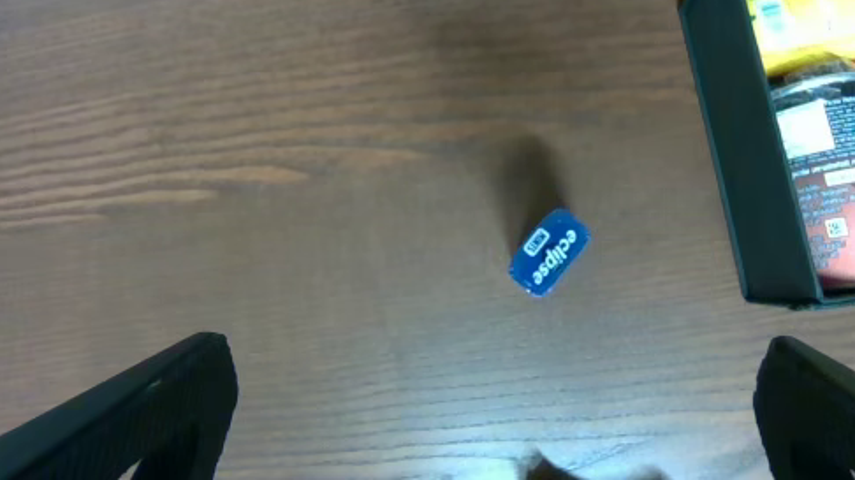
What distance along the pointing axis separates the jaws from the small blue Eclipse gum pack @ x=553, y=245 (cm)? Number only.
14.4
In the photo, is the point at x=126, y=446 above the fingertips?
no
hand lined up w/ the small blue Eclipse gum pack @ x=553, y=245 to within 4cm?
no
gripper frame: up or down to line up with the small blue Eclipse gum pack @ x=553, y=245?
down
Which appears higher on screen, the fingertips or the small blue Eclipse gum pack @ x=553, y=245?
the small blue Eclipse gum pack @ x=553, y=245
